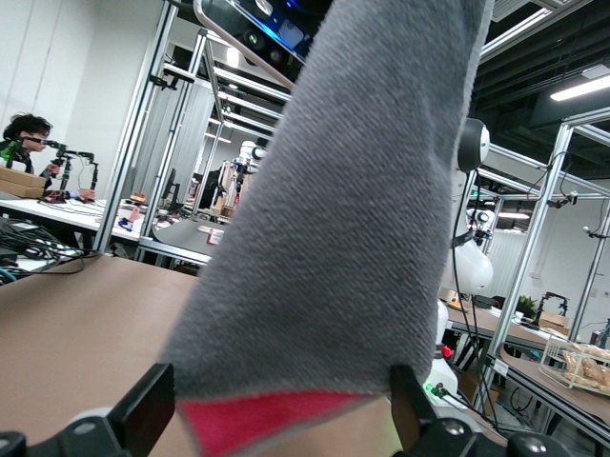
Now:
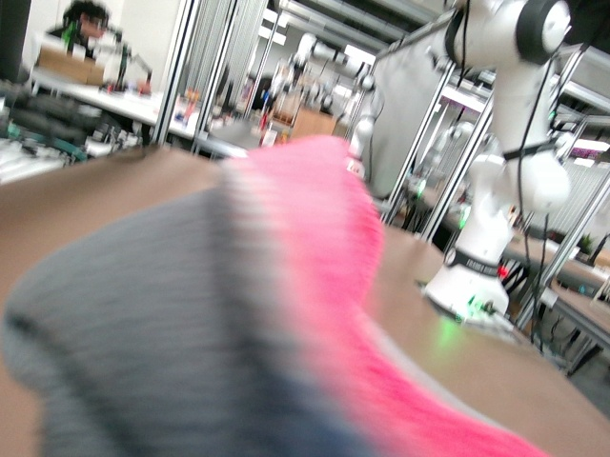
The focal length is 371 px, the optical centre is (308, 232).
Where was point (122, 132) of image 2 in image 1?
[59, 246]
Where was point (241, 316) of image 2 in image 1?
moved
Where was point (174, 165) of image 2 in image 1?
[116, 274]
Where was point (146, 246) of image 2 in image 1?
moved
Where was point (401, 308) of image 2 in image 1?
hidden
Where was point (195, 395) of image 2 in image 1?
moved
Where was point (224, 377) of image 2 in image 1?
moved
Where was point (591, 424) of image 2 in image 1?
out of view
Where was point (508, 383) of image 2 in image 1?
out of view
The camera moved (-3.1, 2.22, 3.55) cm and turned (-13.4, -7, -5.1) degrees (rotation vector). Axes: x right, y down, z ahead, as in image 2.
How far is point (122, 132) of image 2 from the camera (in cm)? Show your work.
Match in image 1: (59, 246)
Lens distortion: small
With the camera's turn undone = (59, 246) rotated by (13.4, 7, 5.1) degrees = (119, 141)
Disparity in y = 141 - 132 = 9 px, too small to triangulate
Depth by eye ≈ 131.2 cm
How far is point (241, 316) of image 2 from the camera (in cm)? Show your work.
Match in image 1: it moved, so can't triangulate
Depth by eye ≈ 7.9 cm
